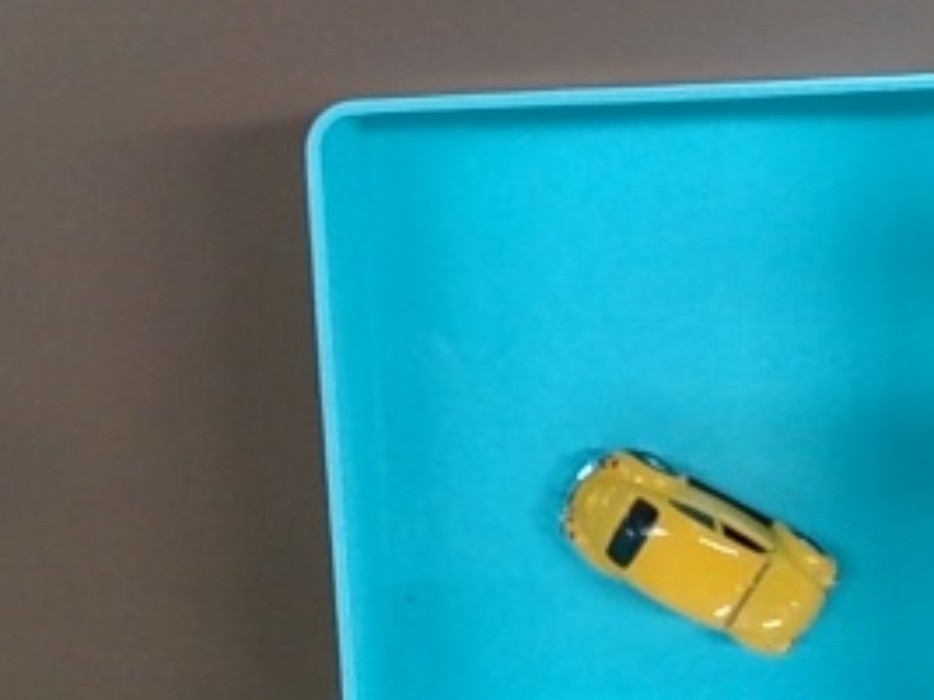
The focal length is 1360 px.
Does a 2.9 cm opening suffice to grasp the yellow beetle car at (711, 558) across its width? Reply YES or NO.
NO
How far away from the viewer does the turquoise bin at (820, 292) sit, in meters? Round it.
It's about 0.51 m away.
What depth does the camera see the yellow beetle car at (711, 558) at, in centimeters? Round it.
It's roughly 50 cm from the lens.
